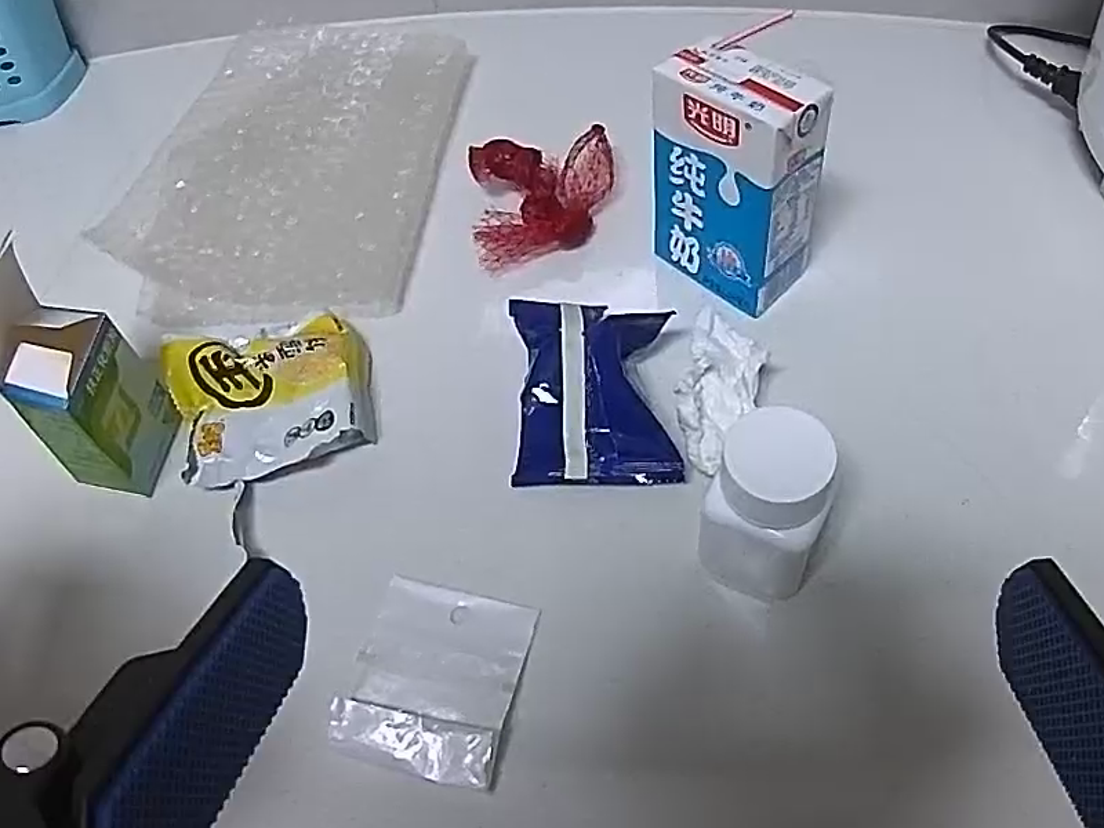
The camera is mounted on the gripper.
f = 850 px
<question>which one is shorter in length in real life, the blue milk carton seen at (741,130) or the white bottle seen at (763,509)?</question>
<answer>the white bottle</answer>
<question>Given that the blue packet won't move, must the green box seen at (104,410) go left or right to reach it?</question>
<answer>right</answer>
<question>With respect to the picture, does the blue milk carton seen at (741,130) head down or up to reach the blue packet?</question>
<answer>down</answer>
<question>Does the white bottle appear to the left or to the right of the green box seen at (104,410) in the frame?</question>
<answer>right</answer>
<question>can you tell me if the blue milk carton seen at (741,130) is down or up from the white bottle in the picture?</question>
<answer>up</answer>
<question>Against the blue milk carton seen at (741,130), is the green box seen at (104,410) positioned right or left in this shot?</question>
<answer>left</answer>
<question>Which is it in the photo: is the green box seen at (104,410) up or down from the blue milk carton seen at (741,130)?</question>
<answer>down</answer>
